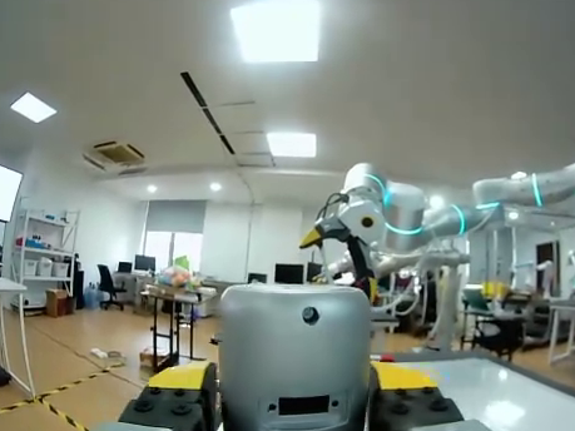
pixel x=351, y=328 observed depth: 73 millimetres
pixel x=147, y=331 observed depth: 3117 millimetres
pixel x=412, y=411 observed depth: 54 millimetres
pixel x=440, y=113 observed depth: 2283 millimetres
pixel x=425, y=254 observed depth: 1467 millimetres
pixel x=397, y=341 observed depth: 3343 millimetres
